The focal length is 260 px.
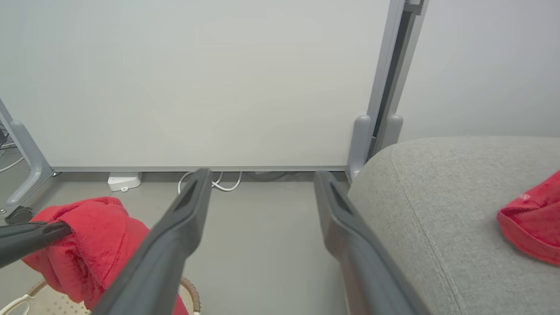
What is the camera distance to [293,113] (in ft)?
2.16

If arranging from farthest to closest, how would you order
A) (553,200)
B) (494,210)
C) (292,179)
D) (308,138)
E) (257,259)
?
1. (292,179)
2. (308,138)
3. (257,259)
4. (494,210)
5. (553,200)

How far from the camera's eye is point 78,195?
0.76 metres

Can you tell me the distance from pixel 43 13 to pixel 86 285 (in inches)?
24.18

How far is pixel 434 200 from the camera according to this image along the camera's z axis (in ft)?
0.93

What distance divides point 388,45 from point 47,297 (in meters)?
0.80

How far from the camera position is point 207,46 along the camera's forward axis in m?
0.56

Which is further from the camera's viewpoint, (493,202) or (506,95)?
(506,95)

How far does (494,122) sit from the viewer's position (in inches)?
26.53

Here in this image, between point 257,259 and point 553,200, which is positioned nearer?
point 553,200

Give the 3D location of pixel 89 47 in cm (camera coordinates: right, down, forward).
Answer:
(-42.7, -24.8, 55.3)

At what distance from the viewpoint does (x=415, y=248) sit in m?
0.26

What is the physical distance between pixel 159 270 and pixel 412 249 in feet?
0.86

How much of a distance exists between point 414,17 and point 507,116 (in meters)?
0.37

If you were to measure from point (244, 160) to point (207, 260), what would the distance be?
0.931 ft

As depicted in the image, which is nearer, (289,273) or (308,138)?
(289,273)

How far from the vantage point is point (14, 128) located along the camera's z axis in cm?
66.0

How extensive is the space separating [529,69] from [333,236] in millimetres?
776

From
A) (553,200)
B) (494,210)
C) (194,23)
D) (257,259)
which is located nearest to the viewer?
(553,200)

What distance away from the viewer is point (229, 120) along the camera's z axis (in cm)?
66.8

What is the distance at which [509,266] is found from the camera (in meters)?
0.21

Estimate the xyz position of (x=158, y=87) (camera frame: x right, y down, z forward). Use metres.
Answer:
(-0.292, -0.168, 0.613)

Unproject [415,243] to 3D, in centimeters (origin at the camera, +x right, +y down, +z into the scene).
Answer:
(13.4, 8.5, 26.1)
